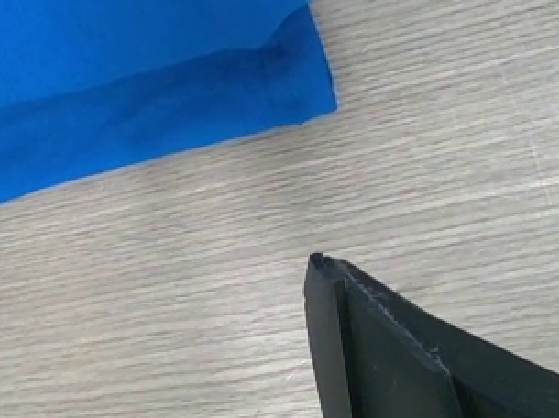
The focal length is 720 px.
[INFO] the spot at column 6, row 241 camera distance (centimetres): 25.5
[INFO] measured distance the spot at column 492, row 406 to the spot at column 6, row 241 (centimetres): 21.7
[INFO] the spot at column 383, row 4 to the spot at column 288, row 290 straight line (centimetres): 9.8
